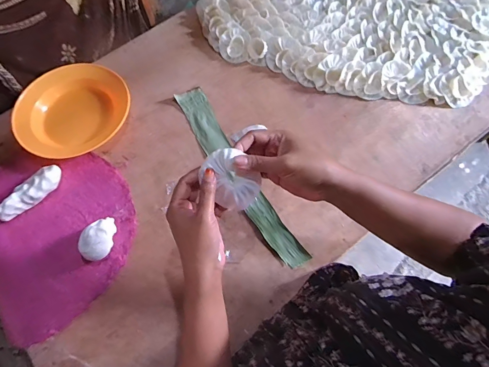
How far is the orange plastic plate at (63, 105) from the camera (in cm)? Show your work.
Endpoints: (11, 110), (129, 110)
True span ≈ 23.4 cm
Span in the image = 129 - 11 = 118 px
Focal length ≈ 330 px
Depth = focal length * true span / span in the image = 330 * 23.4 / 118 = 65.4 cm
